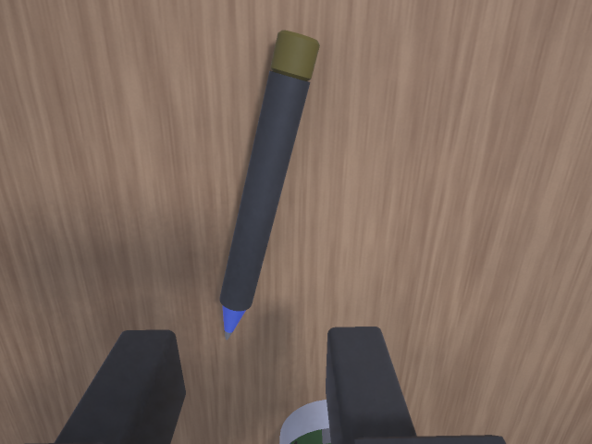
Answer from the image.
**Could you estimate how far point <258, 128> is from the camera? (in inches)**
4.5 in

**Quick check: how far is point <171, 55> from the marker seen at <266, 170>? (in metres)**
0.047 m

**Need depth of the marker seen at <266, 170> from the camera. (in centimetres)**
11.6 cm

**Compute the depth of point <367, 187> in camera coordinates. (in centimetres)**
13.1 cm

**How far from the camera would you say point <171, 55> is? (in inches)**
4.5 in

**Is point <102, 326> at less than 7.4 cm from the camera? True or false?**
False

